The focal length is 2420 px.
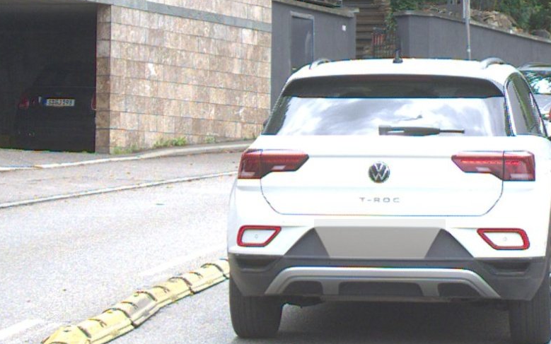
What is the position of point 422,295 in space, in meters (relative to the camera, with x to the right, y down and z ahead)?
(0.74, 0.62, 12.22)

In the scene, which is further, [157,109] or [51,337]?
[157,109]

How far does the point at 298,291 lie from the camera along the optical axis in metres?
12.4

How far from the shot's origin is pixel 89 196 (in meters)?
26.0

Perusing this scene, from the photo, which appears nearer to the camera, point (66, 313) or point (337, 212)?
point (337, 212)

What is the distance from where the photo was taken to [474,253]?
12.1m

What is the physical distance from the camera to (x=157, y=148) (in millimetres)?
35846

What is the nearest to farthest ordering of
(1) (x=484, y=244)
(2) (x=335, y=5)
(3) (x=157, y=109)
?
(1) (x=484, y=244), (3) (x=157, y=109), (2) (x=335, y=5)

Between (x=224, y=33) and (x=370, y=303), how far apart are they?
2552 cm

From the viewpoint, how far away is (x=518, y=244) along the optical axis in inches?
482

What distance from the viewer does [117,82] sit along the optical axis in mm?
35002

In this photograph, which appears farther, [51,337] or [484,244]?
[51,337]

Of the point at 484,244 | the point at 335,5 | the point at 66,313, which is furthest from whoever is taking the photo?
the point at 335,5

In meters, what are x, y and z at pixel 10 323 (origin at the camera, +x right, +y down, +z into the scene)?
(-1.53, 0.87, 14.07)

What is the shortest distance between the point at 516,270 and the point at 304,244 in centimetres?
108

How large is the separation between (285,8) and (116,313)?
25.6 meters

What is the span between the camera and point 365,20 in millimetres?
43217

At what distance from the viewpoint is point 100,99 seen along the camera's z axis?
3626 cm

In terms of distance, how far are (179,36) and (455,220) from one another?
2425 centimetres

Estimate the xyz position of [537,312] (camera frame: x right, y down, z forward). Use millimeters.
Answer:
(1354, 721, 12526)

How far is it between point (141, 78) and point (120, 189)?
8179mm

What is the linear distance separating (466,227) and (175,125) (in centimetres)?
2417

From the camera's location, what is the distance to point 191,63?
36.8m
